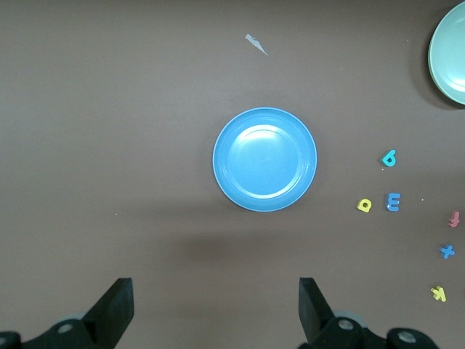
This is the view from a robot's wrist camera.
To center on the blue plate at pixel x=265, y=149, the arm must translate right.
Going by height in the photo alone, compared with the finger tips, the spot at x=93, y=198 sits higher.
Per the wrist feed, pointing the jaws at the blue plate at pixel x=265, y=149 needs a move up.
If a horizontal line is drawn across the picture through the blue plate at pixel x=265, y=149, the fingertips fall below it.
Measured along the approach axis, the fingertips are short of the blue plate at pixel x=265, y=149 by 39.2 cm.
